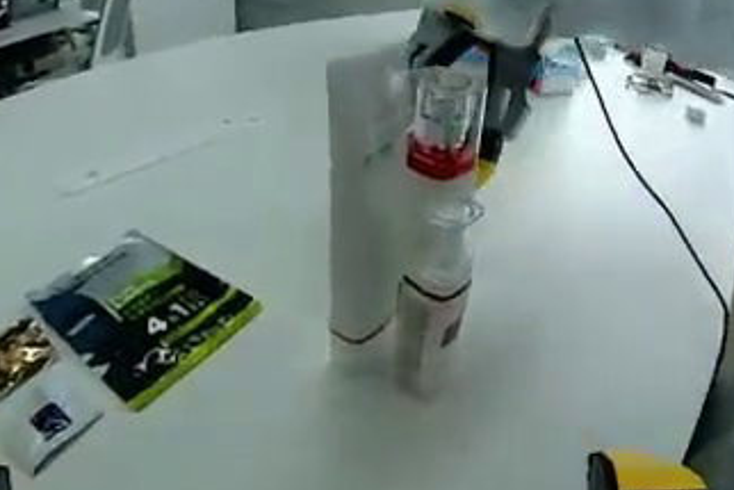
### Suppose a robot must pull the green packet located at [140, 311], not push it, so it ends up further off-centre in the image. Which side of the green packet located at [140, 311] should the gripper hold, left or right?
Left.

### If the photo were rotated 90 degrees counterclockwise, would the green packet located at [140, 311] appear below or above the bottle located at [434, 290]?
Below.

